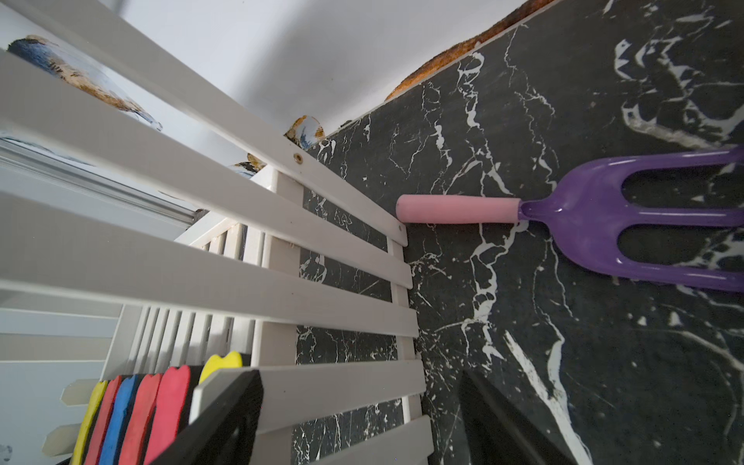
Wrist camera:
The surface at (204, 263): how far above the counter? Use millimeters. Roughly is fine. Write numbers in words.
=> one hundred seventy-nine millimetres
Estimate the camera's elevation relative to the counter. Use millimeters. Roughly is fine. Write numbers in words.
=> two hundred fifteen millimetres
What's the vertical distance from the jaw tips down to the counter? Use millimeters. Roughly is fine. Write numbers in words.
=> one hundred thirty-one millimetres
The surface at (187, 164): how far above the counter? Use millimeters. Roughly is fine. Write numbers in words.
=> one hundred ninety-four millimetres
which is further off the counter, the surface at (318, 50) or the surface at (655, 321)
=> the surface at (318, 50)
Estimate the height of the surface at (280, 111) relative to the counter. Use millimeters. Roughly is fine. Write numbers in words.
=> fifty-seven millimetres
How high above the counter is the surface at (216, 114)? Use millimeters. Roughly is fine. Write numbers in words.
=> one hundred eighty-eight millimetres
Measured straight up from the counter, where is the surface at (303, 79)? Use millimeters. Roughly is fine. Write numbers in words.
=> seventy millimetres
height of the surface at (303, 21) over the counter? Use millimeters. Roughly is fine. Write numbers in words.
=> one hundred sixteen millimetres
